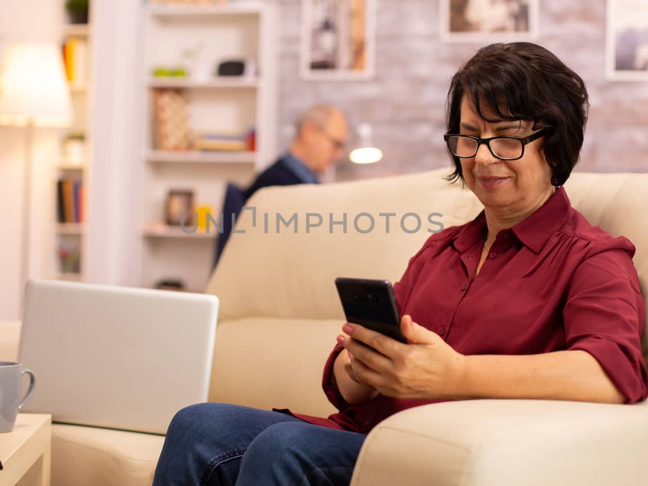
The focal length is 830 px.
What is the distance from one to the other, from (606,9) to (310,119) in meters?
1.57

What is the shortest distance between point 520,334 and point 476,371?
139 mm

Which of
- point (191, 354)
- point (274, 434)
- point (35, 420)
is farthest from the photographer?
point (191, 354)

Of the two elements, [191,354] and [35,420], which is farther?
[191,354]

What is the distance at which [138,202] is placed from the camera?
4452 mm

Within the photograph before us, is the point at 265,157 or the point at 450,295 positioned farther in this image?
the point at 265,157

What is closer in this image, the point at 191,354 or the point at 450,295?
the point at 450,295

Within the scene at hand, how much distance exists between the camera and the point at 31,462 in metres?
1.33

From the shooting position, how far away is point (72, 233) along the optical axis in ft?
14.7

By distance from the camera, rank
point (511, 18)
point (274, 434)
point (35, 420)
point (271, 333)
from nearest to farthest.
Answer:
point (274, 434), point (35, 420), point (271, 333), point (511, 18)

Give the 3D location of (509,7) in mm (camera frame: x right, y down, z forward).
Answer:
(936, -1189, 4173)

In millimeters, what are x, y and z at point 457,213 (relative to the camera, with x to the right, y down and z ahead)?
(299, -66, 1858)

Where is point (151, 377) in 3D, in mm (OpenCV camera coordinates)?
(-352, 273, 1692)

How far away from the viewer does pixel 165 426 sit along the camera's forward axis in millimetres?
1698

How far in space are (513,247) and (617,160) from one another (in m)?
3.03

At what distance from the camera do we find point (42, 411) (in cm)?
176

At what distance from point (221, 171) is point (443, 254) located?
3.21 meters

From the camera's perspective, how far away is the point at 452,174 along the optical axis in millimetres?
1679

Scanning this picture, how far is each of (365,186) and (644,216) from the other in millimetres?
765

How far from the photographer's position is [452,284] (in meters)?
1.38

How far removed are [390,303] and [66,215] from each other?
11.8ft

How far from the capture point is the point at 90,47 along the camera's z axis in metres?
4.35

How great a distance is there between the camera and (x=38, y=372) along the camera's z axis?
1753mm
